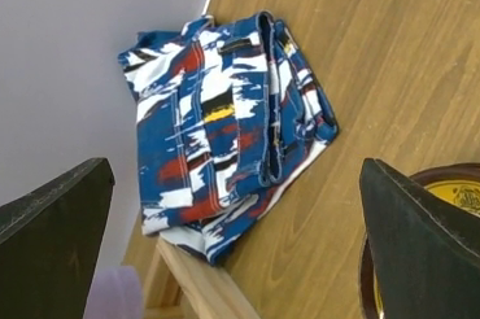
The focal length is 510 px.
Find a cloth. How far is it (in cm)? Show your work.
Position in the image: (234, 109)
Edges: (218, 26), (247, 229)
Size in the image = √((247 - 218)² + (229 - 26)²) = 205 px
Actual size ≈ 21.9 cm
Distance = focal length · actual size / size in the image = 510 · 21.9 / 205 = 54.5 cm
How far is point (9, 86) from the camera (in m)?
0.623
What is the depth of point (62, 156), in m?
0.698
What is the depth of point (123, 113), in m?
0.710
